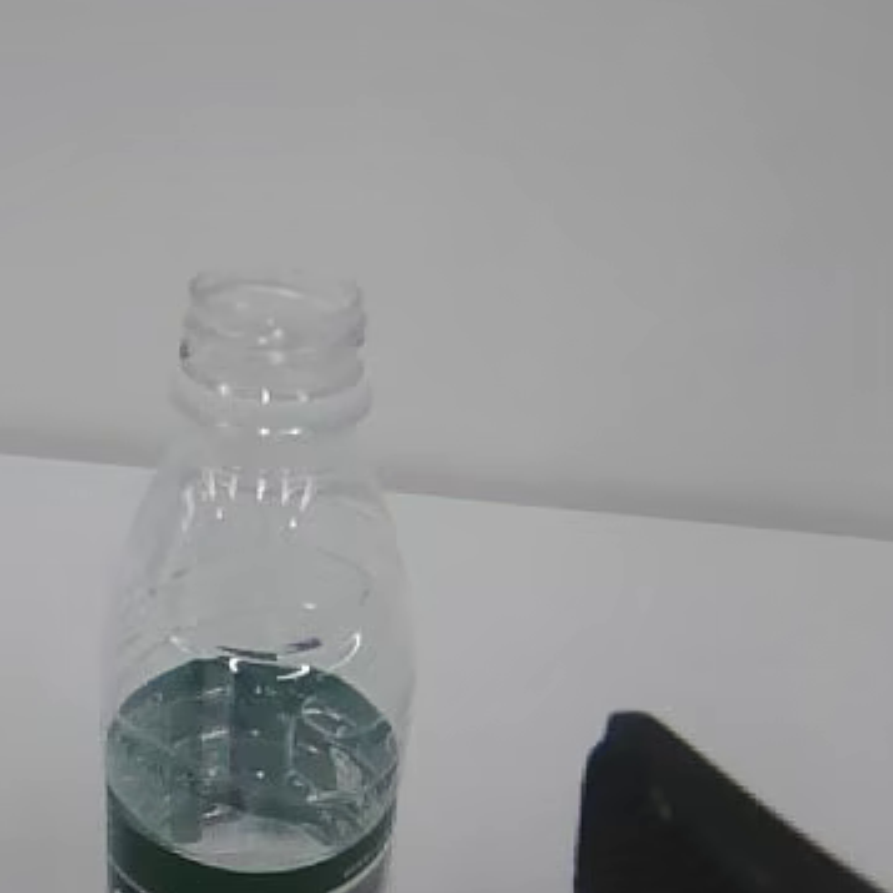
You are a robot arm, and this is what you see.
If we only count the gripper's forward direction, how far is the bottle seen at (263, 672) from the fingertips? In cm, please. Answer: 7.5 cm
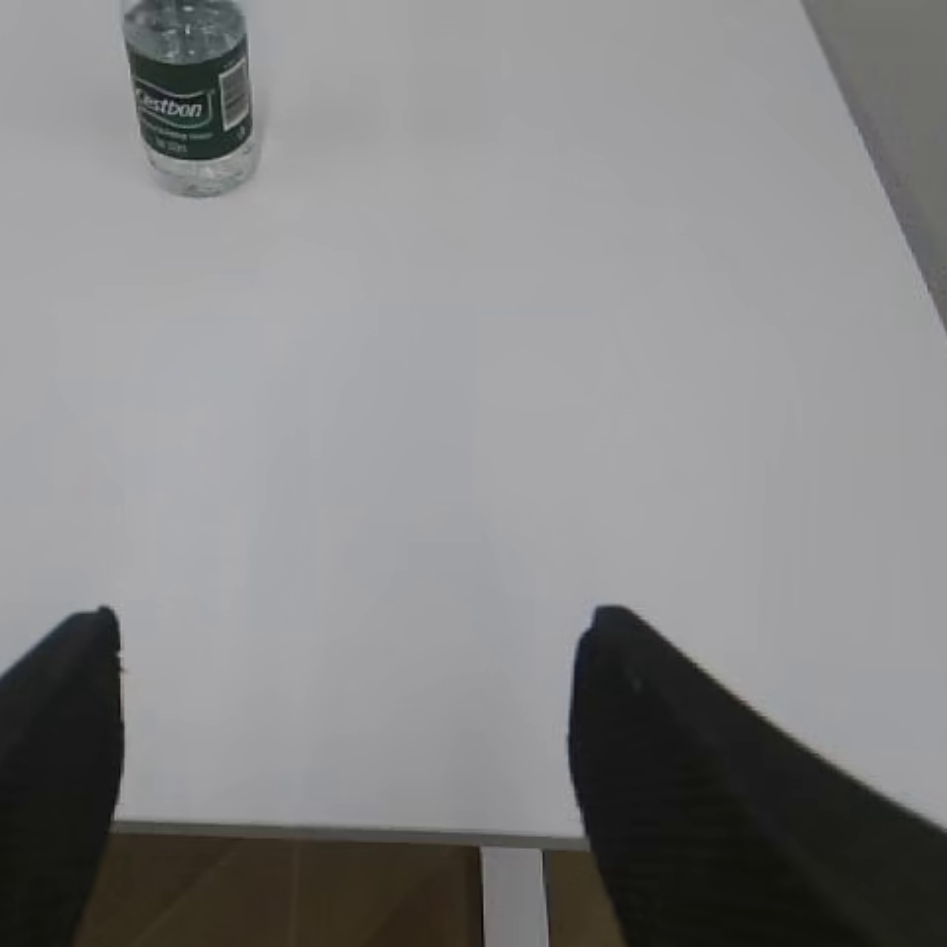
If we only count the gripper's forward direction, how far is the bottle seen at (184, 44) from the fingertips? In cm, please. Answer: 37.0 cm
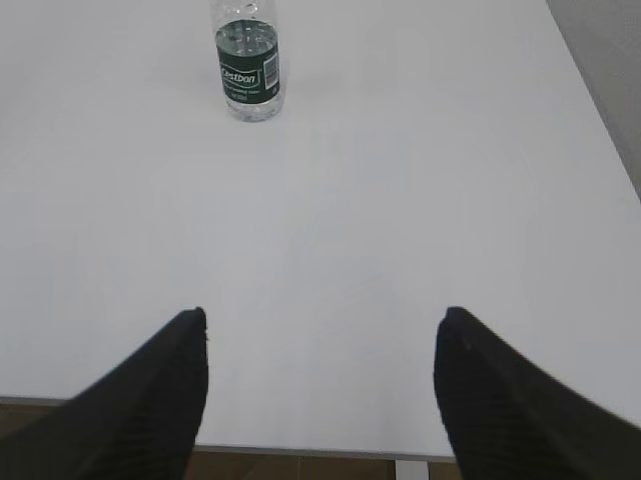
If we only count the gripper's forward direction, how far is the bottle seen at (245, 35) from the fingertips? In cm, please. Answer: 36.2 cm
